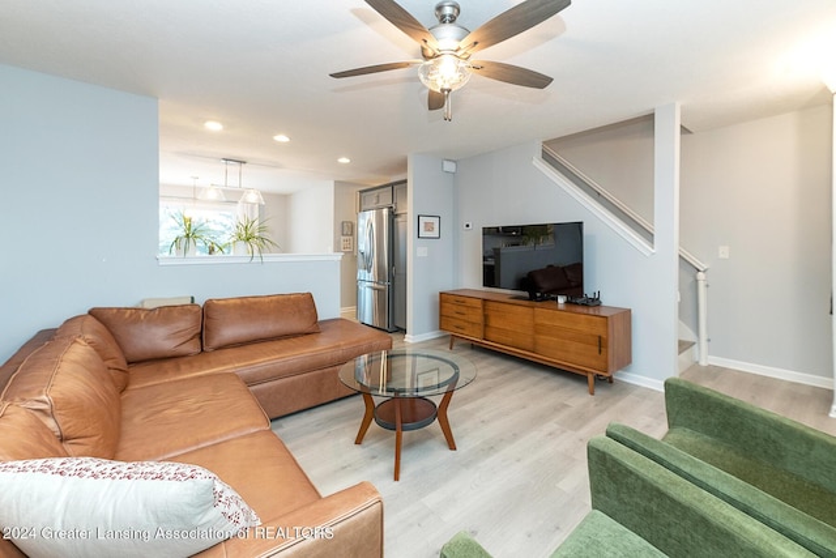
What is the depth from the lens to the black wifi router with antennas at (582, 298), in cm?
355.5
